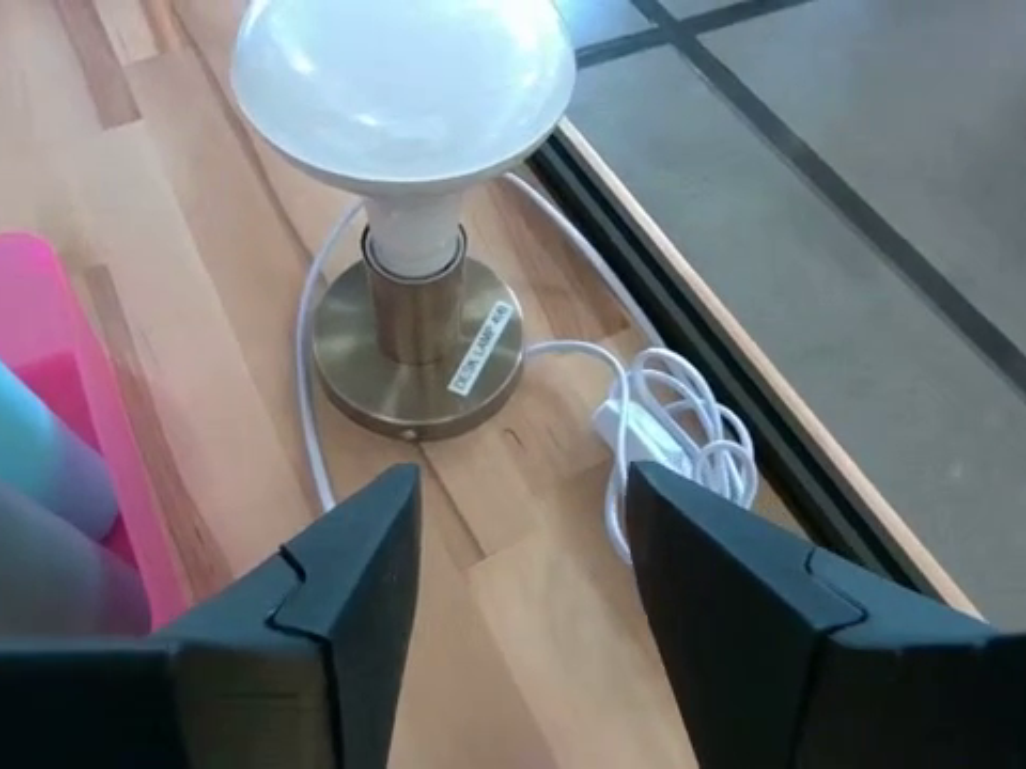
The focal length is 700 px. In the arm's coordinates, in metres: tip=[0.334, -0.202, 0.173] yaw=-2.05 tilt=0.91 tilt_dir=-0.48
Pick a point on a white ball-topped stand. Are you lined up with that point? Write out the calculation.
White ball-topped stand: at (402, 129)
Going straight down, the gripper lands at: (497, 680)
Gap right in the picture ≈ -0.028 m
Gap up in the picture ≈ 0.102 m
Picture right, in the arm's axes = (cos(yaw), sin(yaw)) = (cos(-2.05), sin(-2.05)) = (-0.461, -0.887)
Picture up, in the arm's axes = (-sin(yaw), cos(yaw)) = (0.887, -0.461)
Move = gap right × picture right + gap up × picture up = -0.028 × (-0.461, -0.887) + 0.102 × (0.887, -0.461) = (0.103, -0.022) m
New position = tip + move = (0.334, -0.202) + (0.103, -0.022) = (0.437, -0.224) m
Distance to move = √(0.103² + (-0.022)²) = 0.105 m
Lined up (within 0.02 m)? 0.105 ≥ 0.02, so no
